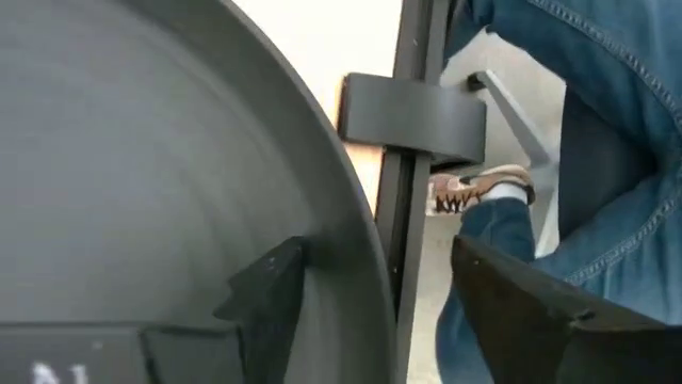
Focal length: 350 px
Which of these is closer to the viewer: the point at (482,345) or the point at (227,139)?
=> the point at (482,345)
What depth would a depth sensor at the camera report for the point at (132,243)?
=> approximately 0.113 metres
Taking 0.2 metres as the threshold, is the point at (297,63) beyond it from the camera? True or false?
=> false
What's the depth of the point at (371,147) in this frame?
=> approximately 0.135 metres
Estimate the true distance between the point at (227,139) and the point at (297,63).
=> approximately 0.041 metres
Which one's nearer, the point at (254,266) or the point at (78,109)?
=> the point at (254,266)
